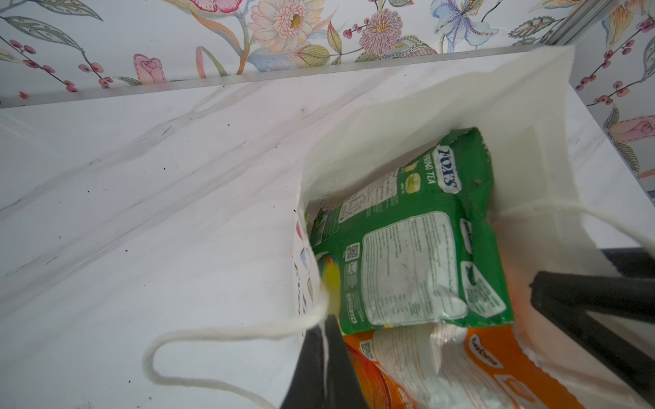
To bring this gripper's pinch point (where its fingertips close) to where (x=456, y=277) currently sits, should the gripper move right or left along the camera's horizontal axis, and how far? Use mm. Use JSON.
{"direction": "right", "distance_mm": 69}

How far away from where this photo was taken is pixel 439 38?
1.700 ft

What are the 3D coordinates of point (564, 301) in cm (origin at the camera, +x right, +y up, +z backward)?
(9.3, -3.7, -8.9)

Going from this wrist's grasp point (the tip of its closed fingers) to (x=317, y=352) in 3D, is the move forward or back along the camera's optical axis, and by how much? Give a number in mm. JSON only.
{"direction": "back", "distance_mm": 21}

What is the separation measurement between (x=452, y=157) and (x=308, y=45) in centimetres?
41.8

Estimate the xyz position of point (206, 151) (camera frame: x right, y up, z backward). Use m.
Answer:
(-0.199, 0.073, -0.387)

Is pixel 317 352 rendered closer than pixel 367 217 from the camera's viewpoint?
Yes

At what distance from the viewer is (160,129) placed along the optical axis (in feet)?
1.293

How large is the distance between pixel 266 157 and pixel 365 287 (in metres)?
0.303

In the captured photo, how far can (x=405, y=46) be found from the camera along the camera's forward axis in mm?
510

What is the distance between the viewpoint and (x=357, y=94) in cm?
45.4

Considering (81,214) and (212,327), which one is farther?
(81,214)

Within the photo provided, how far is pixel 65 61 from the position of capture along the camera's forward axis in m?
0.382

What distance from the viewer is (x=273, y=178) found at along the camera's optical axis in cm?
38.0

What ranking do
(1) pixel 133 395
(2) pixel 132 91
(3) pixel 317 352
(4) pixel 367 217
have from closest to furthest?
1. (3) pixel 317 352
2. (4) pixel 367 217
3. (1) pixel 133 395
4. (2) pixel 132 91

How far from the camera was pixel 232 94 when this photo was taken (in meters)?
0.431

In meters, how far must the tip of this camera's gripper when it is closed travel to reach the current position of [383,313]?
0.050

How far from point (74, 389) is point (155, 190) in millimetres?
240

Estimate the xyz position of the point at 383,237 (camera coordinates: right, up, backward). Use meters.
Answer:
(0.038, -0.024, -0.150)

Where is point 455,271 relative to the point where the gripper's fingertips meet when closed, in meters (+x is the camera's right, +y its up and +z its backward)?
(0.069, 0.015, -0.026)

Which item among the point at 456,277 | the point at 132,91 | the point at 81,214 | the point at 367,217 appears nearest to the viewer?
the point at 456,277

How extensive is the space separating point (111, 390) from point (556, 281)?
0.431m

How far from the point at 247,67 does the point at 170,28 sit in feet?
0.432

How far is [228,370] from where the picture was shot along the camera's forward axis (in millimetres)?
288

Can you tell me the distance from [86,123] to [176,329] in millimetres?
359

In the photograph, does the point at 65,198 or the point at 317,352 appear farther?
the point at 65,198

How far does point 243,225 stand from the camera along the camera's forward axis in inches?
13.78
